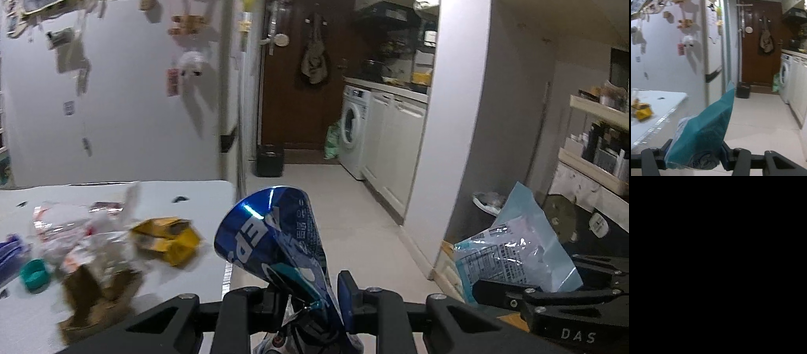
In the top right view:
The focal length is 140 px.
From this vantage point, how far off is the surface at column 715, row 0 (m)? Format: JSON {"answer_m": 1.32}
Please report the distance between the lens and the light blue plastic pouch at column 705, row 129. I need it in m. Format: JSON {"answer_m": 0.10}
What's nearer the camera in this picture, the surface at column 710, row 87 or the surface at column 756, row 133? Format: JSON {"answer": "surface at column 710, row 87"}
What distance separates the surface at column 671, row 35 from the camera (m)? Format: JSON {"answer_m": 1.14}
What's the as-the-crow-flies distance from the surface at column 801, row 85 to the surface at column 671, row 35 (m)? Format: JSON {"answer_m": 1.65}
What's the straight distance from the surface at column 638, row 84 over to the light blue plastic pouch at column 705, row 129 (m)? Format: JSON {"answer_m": 1.53}
